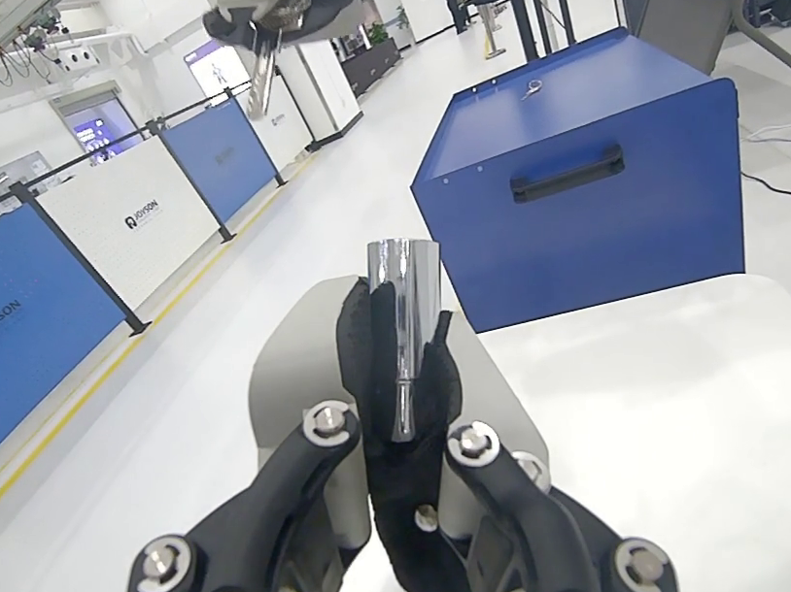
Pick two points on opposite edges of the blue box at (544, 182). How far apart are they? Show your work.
Actual size ≈ 40.8 cm
Edges: (421, 211), (738, 137)
Size in pixels = √((738 − 421)² + (211 − 137)²) = 326 px
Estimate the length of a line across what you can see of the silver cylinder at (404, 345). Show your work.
Actual size ≈ 5.0 cm
Edges: (404, 239), (404, 441)
Size in pixels = 441 − 239 = 202 px
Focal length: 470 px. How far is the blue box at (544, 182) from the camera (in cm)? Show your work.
Depth = focal length × actual size / size in pixels = 470 × 40.8 / 326 = 58.8 cm
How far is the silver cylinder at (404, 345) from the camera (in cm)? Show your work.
Depth = focal length × actual size / size in pixels = 470 × 5.0 / 202 = 11.6 cm
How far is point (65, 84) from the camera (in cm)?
533.6
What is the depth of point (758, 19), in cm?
322.5
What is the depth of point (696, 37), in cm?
202.0
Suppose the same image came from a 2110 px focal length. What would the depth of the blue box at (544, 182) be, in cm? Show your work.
Depth = focal length × actual size / size in pixels = 2110 × 40.8 / 326 = 264.1 cm
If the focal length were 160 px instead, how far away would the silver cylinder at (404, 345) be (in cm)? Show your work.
Depth = focal length × actual size / size in pixels = 160 × 5.0 / 202 = 4.0 cm
